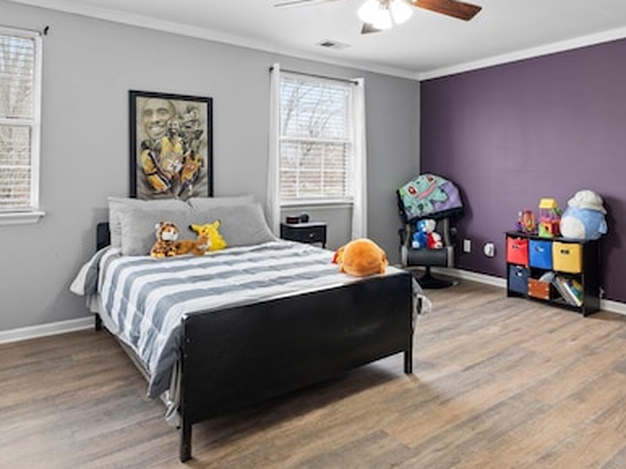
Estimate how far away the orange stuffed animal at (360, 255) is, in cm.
289.5
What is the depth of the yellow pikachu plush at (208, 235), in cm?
372.9
